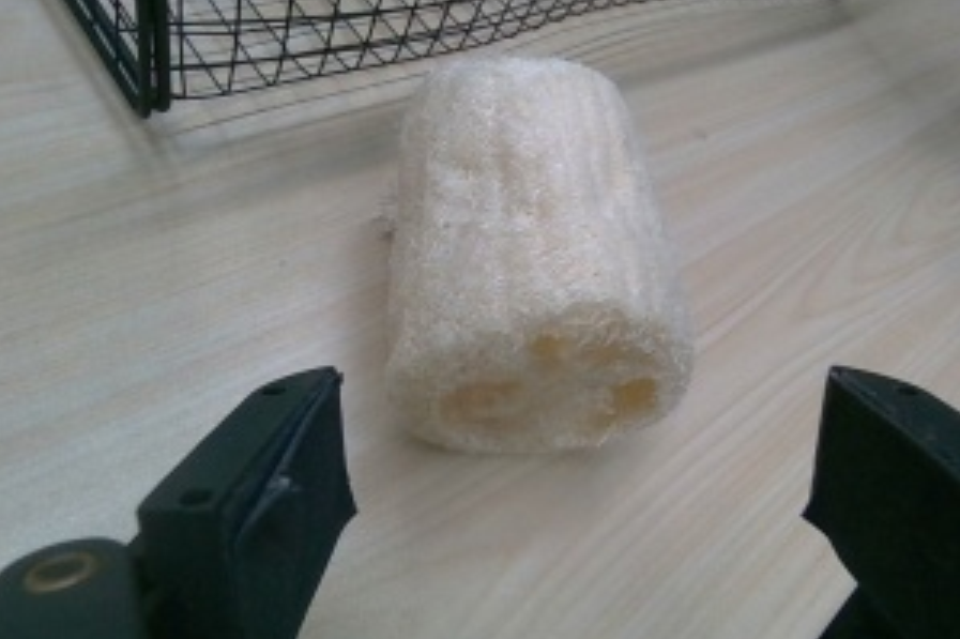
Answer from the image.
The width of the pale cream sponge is 5.8 centimetres.
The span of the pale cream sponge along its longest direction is 9.0 centimetres.
